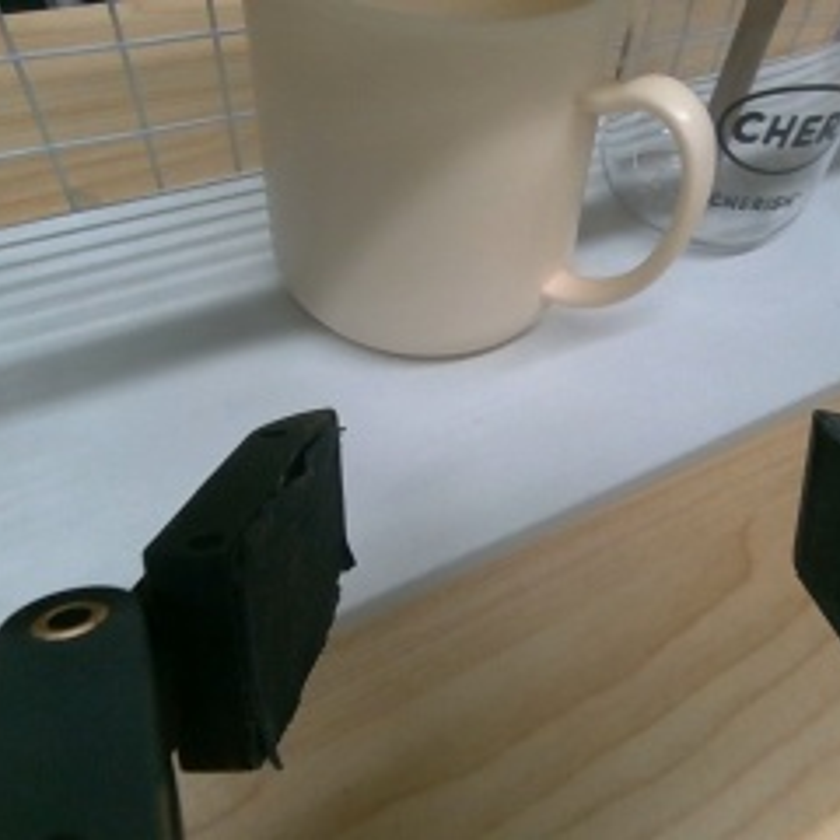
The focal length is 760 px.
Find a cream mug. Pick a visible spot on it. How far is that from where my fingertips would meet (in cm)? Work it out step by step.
Where the fingertips would meet: at (562, 471), depth ≈ 11.4 cm
Cream mug: at (432, 99), depth ≈ 14.7 cm
Ahead = object depth − fingertip depth = 14.7 − 11.4 = 3.3 cm
Right of the fingertips ≈ -2.2 cm
Down from the fingertips ≈ -7.0 cm
Straight-line distance = √(ahead² + right² + down²) = √(3.3² + (-2.2)² + (-7.0)²) = 8.0 cm
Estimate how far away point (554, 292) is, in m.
0.201
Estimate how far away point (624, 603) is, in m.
0.188
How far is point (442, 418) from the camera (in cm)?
19.7
